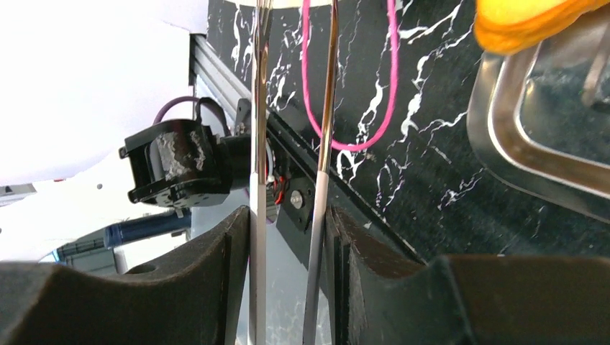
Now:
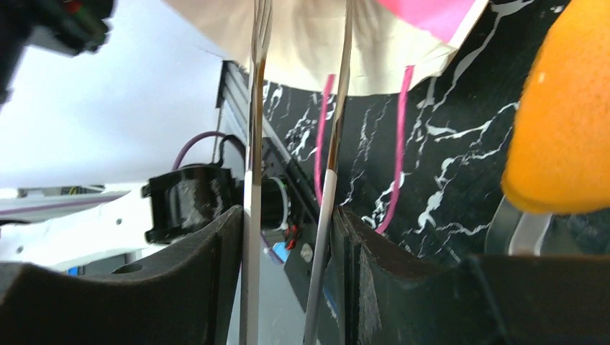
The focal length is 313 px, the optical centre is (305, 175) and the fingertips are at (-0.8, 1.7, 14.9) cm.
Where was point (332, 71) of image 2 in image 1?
out of view
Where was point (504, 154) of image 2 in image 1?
[475, 34]
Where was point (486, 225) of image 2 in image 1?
[465, 111]
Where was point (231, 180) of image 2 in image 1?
[212, 136]
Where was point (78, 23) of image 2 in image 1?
out of view
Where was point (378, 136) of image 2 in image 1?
[353, 58]
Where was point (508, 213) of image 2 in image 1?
[483, 87]
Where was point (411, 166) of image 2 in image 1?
[388, 77]
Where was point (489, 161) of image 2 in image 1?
[462, 45]
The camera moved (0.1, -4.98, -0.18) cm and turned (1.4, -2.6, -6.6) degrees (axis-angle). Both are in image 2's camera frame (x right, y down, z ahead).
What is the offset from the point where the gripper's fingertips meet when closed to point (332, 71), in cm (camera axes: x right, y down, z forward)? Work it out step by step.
In image 1: out of view, so can't triangulate
Depth by eye ~ 17.5 cm
Right of the camera = (x - centre x) * depth / focal length = (332 - 305) * 17.5 / 313 = 1.5 cm
Down from the camera = (y - centre y) * depth / focal length = (71 - 175) * 17.5 / 313 = -5.8 cm
From the fingertips = (right, down, depth) - fingertips = (1.5, -5.8, 17.5) - (-0.8, 1.7, 14.9) = (2.3, -7.5, 2.6) cm
Between the fingers? no
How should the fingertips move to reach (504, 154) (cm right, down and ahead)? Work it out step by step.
In image 1: (475, 34)
Lens distortion: small
Without the rotation = (475, 34) rotated by (-1.4, 2.6, 6.6) degrees = (507, 61)
Shift in y = 61 - 154 = -93 px
Pixels from centre = 61 - 175 = -114 px
Depth = (focal length * move down - pixels from centre * move ahead) / shift = (313 * (-4.98) - (-114) * (-0.18)) / (-93) = (-1558.74 - 20.52) / (-93) = -1579.26 / (-93) = 17.0 cm
Right of the camera = (x - centre x) * depth / focal length = (504 - 305) * 17.0 / 313 = 10.8 cm
Down from the camera = (y - centre y) * depth / focal length = (154 - 175) * 17.0 / 313 = -1.1 cm
From the fingertips = (right, down, depth) - fingertips = (10.8, -1.1, 17.0) - (-0.8, 1.7, 14.9) = (11.6, -2.8, 2.1) cm
Between the fingers? no
